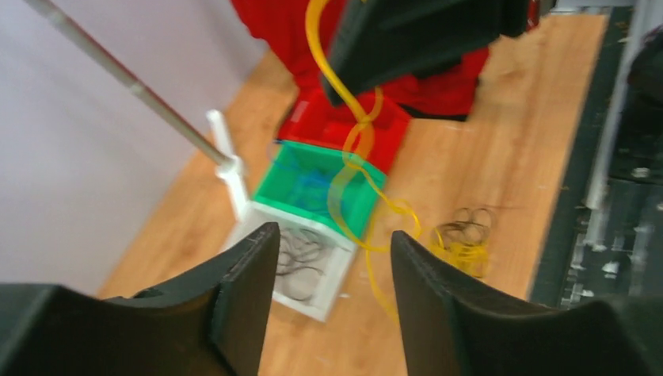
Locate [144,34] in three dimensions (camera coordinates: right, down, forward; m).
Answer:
(-0.346, -0.284, 0.634)

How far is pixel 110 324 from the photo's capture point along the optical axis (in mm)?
45

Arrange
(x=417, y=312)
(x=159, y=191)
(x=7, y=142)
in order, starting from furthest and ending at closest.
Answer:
(x=159, y=191) > (x=7, y=142) > (x=417, y=312)

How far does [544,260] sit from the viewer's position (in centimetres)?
44.3

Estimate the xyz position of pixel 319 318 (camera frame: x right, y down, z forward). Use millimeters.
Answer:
(-16, 180, 469)

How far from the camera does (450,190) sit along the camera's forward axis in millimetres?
532

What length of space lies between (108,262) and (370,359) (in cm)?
55.7

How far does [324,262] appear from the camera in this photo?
21.39 inches

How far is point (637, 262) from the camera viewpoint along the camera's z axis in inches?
15.90

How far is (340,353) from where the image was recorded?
0.47 m

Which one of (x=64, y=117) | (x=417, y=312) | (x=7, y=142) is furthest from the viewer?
(x=64, y=117)

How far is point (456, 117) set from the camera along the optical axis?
0.59 metres

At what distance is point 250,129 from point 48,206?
0.39 metres

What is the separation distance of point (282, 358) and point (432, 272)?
1.542 ft

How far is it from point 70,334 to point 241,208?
2.002 ft

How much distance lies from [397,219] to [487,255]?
14.0 centimetres

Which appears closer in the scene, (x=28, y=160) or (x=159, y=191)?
(x=28, y=160)

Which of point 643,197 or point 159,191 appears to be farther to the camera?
point 159,191

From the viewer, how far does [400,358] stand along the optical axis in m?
0.44

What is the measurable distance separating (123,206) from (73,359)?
75.1 cm

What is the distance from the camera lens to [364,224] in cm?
52.1

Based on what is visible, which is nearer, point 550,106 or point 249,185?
point 550,106

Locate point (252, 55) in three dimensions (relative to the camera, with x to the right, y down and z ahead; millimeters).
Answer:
(-197, -328, 855)
